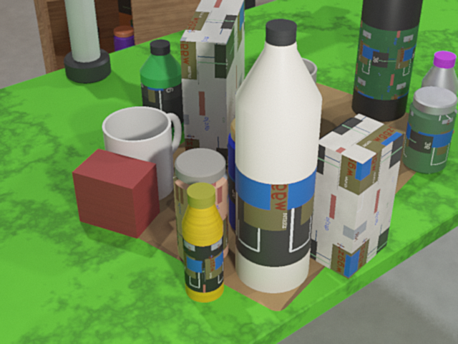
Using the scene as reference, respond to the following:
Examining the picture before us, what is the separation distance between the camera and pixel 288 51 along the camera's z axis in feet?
2.24

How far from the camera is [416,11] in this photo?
104.3 centimetres

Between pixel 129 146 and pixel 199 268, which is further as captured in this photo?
pixel 129 146

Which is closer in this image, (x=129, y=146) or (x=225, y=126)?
(x=129, y=146)

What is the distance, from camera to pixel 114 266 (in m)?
0.86

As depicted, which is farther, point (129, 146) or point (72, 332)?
point (129, 146)

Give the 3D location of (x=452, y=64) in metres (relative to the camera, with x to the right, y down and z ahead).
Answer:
(0.315, -0.151, 1.007)

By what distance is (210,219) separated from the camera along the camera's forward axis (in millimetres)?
755

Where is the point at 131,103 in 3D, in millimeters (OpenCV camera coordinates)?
(-163, -114, 1190)

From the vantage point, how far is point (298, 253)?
80.2 centimetres

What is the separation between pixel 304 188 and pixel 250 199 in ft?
0.19

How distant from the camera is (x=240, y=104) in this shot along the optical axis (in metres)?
0.71

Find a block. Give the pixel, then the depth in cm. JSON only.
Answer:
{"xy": [117, 193], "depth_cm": 87.5}

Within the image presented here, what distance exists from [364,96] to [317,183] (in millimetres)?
362

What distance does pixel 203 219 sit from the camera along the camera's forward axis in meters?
0.75

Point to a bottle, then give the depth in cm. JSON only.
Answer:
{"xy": [162, 82], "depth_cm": 105.0}

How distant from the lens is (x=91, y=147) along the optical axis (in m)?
1.08

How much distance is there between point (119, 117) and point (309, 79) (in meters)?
0.35

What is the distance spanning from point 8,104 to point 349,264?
0.66 metres
